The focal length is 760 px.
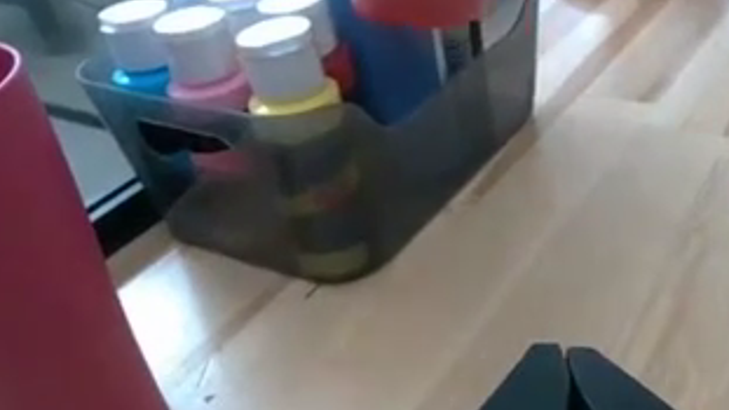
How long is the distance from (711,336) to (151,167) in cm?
24.2

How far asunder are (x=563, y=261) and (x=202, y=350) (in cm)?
14.7

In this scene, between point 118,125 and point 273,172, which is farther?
point 118,125

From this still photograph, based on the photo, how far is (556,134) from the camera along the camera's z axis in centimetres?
39.0

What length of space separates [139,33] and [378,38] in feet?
0.305

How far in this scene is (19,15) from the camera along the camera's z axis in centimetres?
385.3

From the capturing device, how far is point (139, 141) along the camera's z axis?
338mm

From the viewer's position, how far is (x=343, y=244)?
0.310 m

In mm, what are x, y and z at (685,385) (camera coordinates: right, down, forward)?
(106, 60, 235)

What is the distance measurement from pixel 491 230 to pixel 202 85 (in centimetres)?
13.1

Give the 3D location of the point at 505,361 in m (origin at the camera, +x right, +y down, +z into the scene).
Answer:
(0.050, 0.056, 0.263)

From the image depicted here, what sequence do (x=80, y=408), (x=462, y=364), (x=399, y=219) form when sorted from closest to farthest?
1. (x=80, y=408)
2. (x=462, y=364)
3. (x=399, y=219)

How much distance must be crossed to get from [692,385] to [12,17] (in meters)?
4.084

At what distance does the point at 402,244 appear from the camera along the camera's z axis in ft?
1.082

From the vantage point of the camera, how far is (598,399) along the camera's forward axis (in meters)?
0.081

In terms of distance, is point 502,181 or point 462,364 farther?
point 502,181

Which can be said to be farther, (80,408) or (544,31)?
(544,31)

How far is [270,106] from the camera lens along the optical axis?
0.288m

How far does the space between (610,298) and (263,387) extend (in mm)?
133

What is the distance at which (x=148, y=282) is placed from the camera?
13.82 inches

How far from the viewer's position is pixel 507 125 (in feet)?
1.276

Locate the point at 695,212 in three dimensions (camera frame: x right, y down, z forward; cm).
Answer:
(14.3, 0.2, 31.2)

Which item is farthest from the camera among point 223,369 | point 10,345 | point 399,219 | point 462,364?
point 399,219
